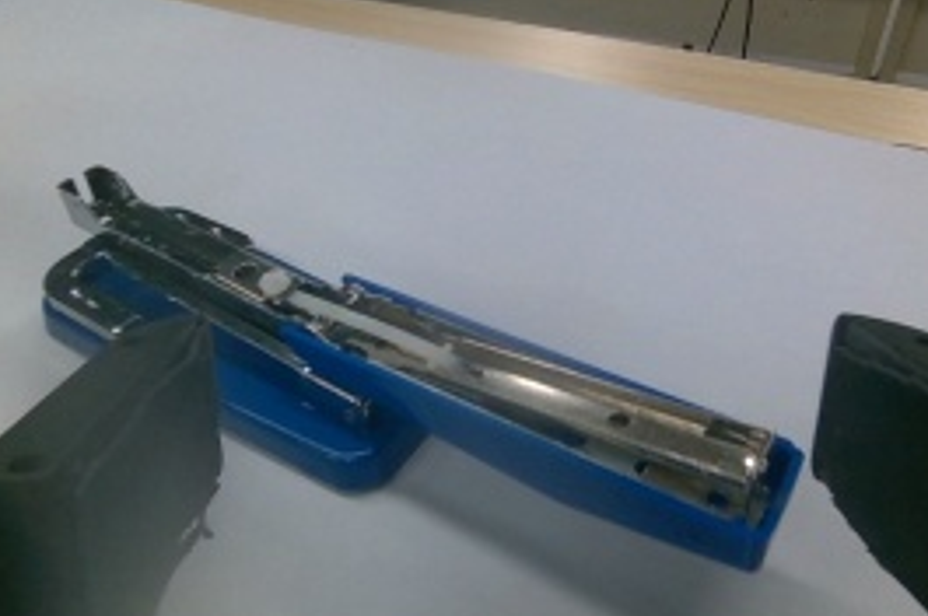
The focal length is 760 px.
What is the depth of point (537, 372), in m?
0.160
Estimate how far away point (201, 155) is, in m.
0.316
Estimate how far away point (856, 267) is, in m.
0.231
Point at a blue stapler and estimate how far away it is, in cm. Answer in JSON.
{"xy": [358, 372], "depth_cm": 17.3}
